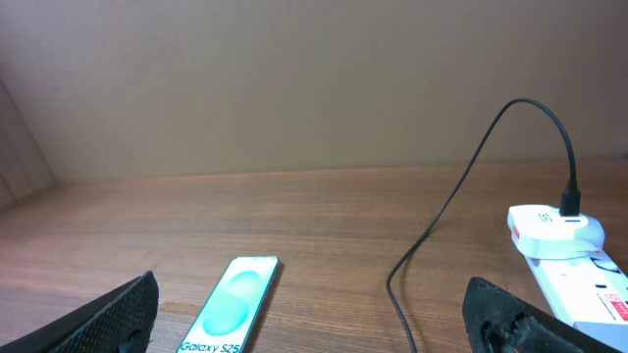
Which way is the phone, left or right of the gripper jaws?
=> Left.
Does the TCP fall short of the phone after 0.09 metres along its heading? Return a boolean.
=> True
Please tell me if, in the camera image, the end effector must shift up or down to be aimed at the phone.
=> Down.
